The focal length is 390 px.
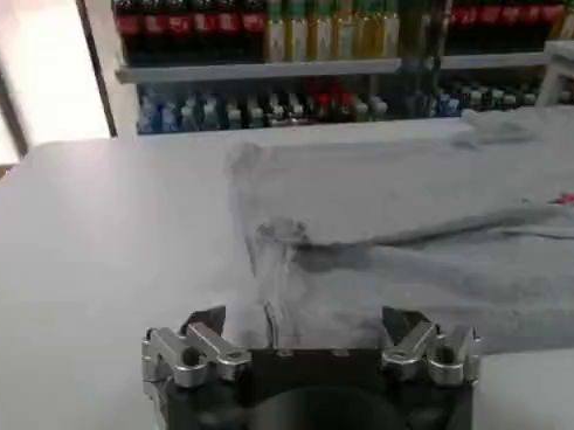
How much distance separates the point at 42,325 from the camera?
243mm

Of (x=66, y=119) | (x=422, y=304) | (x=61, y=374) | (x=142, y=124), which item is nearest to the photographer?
(x=61, y=374)

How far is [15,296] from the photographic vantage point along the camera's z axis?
265 millimetres

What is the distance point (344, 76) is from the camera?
143.7 cm

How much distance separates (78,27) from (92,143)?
57.86 inches

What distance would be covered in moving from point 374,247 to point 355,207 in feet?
0.210

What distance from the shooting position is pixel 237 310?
25.4cm

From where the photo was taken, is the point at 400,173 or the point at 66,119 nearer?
the point at 400,173

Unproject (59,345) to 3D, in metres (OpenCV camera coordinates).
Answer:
(-0.138, 0.079, 0.230)

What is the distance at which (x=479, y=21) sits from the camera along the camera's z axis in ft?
4.100

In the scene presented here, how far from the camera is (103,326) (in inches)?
9.53

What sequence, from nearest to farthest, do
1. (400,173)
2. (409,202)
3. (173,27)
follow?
(409,202) → (400,173) → (173,27)

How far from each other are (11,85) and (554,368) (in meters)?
2.124

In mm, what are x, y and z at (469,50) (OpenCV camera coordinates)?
(604, -544, 1284)

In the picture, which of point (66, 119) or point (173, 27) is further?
point (66, 119)

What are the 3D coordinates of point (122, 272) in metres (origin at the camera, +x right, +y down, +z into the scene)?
(-0.123, 0.043, 0.286)

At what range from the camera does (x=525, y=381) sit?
20.7cm

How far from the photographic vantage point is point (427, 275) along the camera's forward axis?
27.5 cm

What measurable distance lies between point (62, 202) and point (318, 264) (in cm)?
26.1

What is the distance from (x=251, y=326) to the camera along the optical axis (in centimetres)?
24.1

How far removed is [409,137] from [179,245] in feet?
1.120

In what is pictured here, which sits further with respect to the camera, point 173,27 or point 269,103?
point 269,103

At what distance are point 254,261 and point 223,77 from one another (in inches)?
39.97
